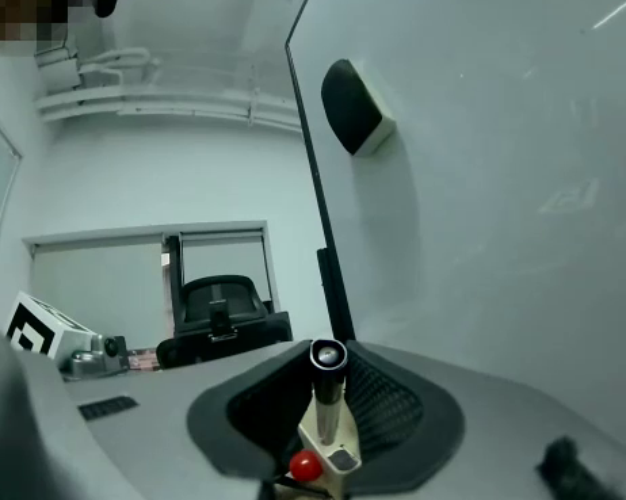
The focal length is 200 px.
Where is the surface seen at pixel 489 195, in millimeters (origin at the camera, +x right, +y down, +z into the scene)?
(111, -34, 100)

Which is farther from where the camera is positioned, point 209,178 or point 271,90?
point 271,90

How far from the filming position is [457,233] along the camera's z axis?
12.5 cm

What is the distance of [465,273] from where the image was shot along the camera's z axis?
121mm

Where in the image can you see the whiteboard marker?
(325, 396)

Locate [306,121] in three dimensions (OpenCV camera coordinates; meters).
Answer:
(-0.014, -0.230, 0.328)

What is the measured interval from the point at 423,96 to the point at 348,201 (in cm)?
13.8

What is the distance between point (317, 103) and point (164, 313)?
183.5cm

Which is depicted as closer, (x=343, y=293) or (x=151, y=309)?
(x=343, y=293)

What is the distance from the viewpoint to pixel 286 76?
196.7 cm

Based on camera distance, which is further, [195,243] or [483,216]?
[195,243]

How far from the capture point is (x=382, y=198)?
0.190 meters

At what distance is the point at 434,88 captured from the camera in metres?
0.118

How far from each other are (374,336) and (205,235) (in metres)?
1.815

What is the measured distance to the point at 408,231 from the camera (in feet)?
0.542

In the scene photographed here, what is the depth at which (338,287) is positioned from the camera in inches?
11.04

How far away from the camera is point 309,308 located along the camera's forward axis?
5.994 feet

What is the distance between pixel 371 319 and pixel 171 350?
761mm
